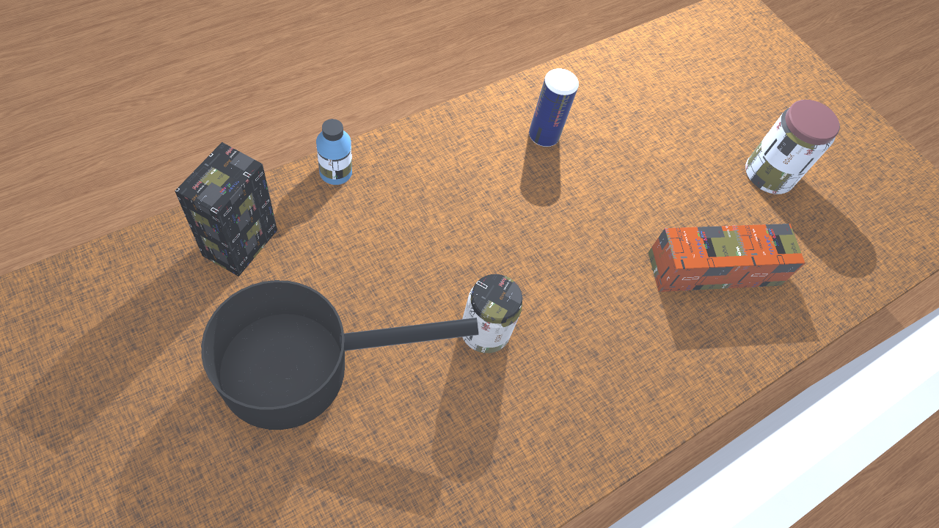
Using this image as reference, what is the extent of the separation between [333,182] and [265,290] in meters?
0.244

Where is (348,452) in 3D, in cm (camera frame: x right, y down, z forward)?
(-15.4, 24.1, 90.8)

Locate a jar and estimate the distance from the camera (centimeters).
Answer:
(493, 312), 90.1 centimeters

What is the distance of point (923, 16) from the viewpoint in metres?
2.592

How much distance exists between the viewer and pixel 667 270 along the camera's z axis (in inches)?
41.09

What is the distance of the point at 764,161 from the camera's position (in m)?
1.156

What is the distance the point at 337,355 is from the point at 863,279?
832 mm

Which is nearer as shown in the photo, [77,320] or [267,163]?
[77,320]

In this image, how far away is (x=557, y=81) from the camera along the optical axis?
1078 mm

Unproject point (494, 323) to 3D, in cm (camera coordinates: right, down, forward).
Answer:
(3.2, 7.5, 90.7)

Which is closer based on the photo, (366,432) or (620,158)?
(366,432)

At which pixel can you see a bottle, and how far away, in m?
[334,152], 1.034 m

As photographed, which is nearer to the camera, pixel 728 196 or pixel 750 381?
pixel 750 381

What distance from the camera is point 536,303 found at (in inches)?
41.08

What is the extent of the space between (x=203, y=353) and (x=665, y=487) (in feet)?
3.876

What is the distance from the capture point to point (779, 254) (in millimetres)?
1047

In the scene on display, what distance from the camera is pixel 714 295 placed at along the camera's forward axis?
3.565ft

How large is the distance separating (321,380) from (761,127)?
2.897 feet

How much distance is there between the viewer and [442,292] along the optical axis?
1033mm
